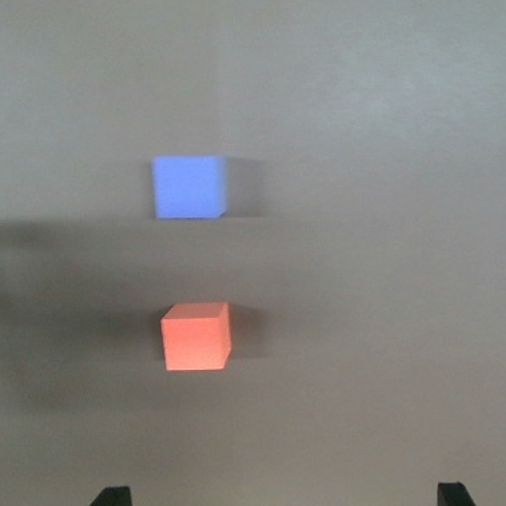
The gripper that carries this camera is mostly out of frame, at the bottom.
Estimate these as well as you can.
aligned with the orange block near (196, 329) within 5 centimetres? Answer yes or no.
No
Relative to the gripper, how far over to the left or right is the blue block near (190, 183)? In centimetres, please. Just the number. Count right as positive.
-11.6
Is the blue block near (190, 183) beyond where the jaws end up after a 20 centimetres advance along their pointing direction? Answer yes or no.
Yes
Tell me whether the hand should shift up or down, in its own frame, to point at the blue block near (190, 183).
up
